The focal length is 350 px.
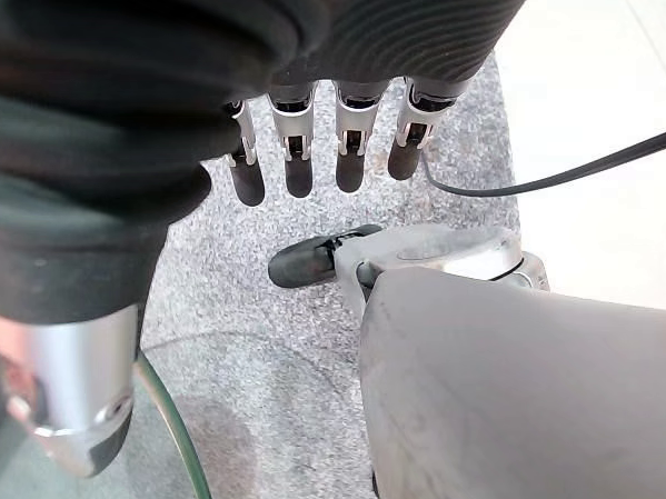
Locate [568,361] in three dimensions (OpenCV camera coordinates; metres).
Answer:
(0.062, 0.030, 0.095)

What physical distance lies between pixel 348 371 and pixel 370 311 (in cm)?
45.9

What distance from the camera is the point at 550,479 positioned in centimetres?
6.8

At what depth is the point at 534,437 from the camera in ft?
0.253

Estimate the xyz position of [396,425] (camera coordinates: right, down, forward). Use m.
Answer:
(0.019, 0.053, 0.105)

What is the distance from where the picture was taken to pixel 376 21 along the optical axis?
0.065m

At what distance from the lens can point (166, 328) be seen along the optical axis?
56.2cm

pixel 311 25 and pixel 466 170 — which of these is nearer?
pixel 311 25

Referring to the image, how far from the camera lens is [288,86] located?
10.7 centimetres

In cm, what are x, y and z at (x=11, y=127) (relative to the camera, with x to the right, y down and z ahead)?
(-3.3, -1.2, 3.5)

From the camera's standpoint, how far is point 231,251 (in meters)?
0.571

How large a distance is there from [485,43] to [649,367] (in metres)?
0.086

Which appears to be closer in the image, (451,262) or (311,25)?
(311,25)

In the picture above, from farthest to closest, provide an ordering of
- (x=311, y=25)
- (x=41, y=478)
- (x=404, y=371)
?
(x=41, y=478), (x=404, y=371), (x=311, y=25)

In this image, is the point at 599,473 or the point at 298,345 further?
the point at 298,345

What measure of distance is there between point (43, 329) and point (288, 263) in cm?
50.2

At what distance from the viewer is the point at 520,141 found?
0.619 meters

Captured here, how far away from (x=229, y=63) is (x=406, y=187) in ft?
1.886

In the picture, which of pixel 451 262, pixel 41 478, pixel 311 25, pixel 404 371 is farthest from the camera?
pixel 41 478

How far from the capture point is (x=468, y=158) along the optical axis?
0.612 meters

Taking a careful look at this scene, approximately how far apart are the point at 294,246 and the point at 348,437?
0.335 meters

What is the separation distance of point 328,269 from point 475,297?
1.363ft

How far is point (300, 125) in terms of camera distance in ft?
0.479
